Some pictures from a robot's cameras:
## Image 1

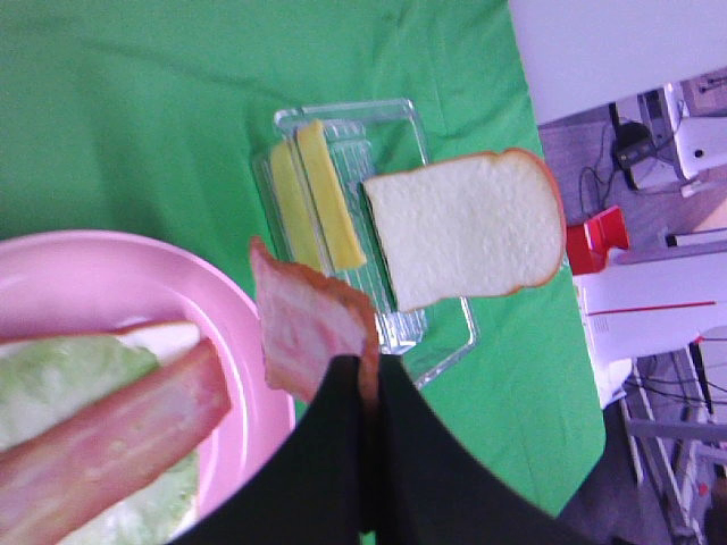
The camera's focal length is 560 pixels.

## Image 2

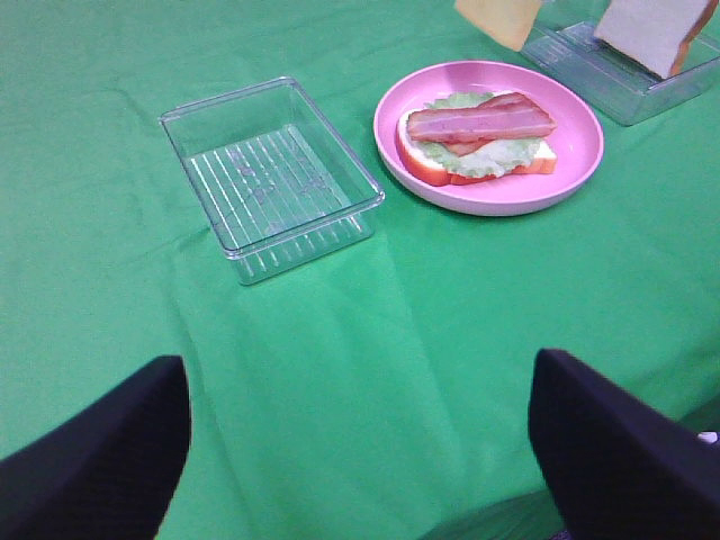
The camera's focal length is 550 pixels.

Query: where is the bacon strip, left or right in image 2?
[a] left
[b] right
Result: b
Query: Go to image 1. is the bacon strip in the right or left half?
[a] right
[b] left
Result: b
